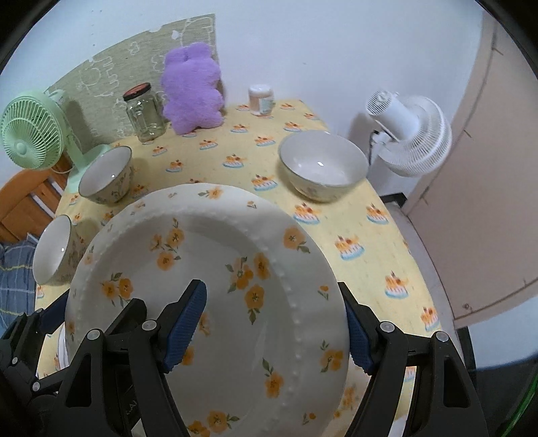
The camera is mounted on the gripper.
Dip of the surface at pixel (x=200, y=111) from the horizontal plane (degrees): 83
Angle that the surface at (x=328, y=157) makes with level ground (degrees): 52
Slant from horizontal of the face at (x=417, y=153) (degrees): 61
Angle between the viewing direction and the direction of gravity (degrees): 34
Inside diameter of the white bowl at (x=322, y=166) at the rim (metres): 0.12
